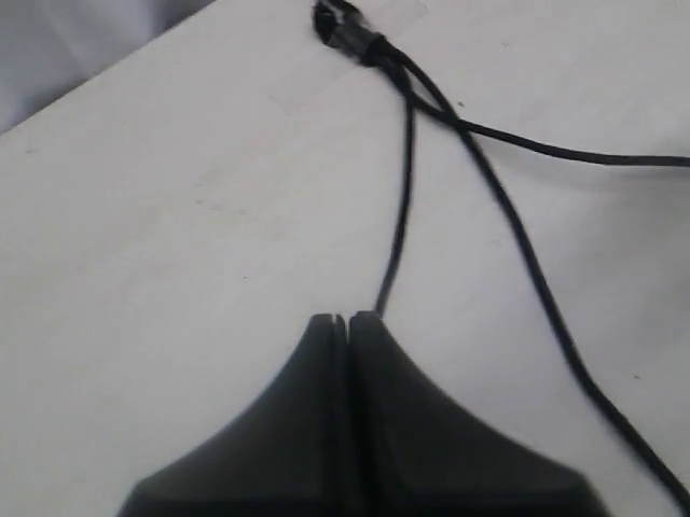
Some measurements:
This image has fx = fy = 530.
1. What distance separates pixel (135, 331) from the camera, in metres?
Pixel (135, 331) sits about 0.354m away.
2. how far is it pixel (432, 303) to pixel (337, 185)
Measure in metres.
About 0.107m apart.
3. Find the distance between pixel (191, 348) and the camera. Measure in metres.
Maybe 0.346m.
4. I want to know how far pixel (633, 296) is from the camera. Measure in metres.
Around 0.331m.
